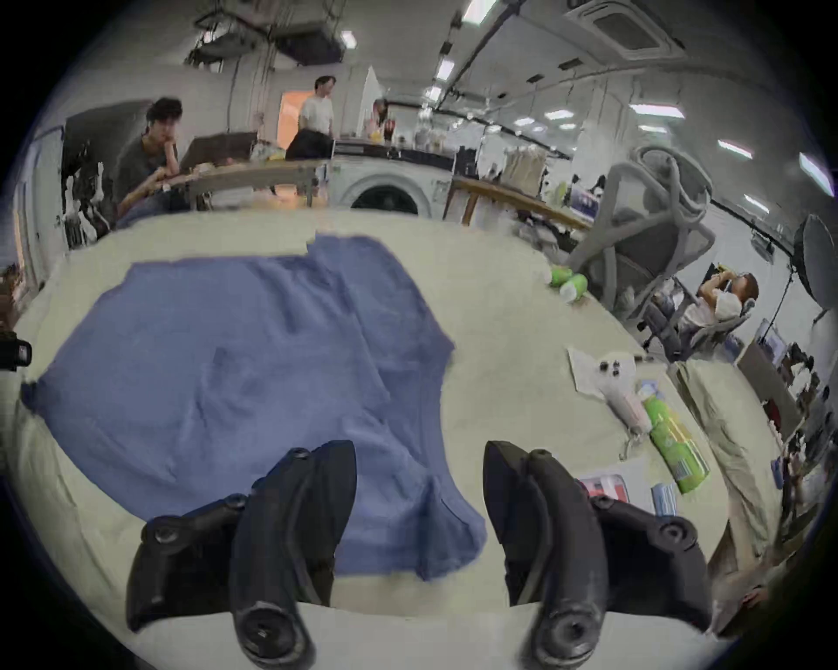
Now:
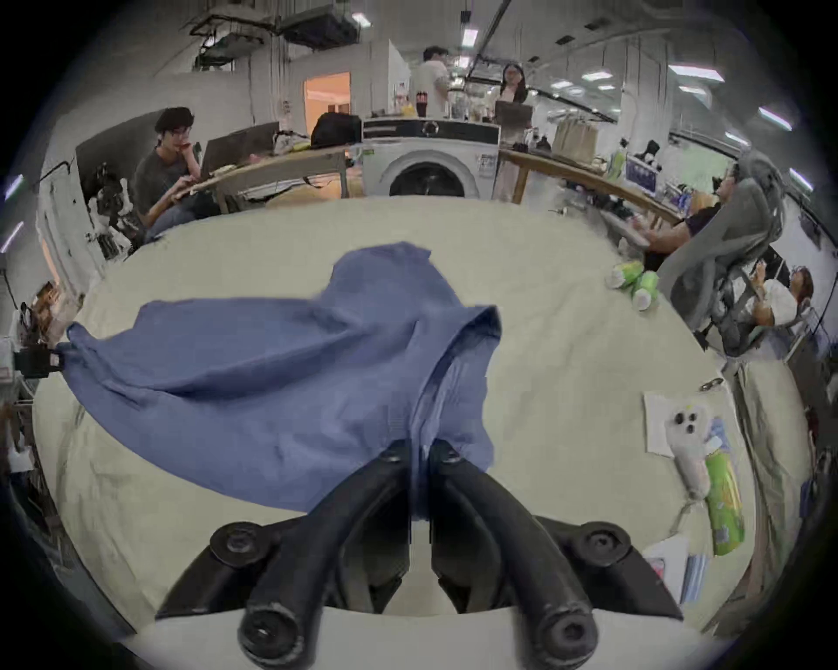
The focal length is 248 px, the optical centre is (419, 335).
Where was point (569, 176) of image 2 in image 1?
[515, 204]
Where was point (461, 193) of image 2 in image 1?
[416, 213]
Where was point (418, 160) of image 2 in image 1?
[380, 182]
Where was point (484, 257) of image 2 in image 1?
[432, 256]
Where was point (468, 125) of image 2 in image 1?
[428, 155]
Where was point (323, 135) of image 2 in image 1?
[297, 149]
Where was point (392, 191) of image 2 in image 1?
[354, 207]
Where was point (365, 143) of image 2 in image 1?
[334, 161]
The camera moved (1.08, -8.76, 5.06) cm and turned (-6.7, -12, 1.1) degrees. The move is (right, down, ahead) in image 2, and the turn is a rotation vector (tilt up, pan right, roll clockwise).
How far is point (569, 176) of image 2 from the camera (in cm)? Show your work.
Same point in image 1: (515, 204)
Lens distortion: too large to triangulate
Estimated depth ≈ 81.2 cm
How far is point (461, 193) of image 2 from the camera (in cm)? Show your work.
Same point in image 1: (416, 213)
Lens distortion: too large to triangulate
Estimated depth ≈ 100.3 cm
